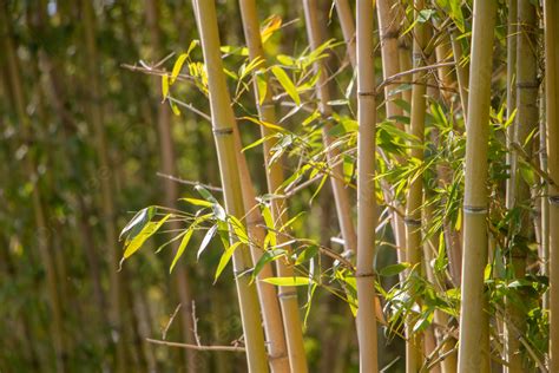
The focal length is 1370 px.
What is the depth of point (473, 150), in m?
2.227
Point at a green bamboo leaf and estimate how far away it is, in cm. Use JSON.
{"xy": [289, 281], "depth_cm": 250.0}
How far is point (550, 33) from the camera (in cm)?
239.3
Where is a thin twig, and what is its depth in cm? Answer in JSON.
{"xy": [197, 347], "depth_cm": 269.3}
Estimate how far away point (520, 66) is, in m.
2.469
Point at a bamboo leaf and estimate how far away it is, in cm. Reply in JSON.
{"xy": [182, 247], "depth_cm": 248.3}
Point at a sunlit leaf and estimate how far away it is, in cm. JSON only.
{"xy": [144, 236], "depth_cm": 249.4}
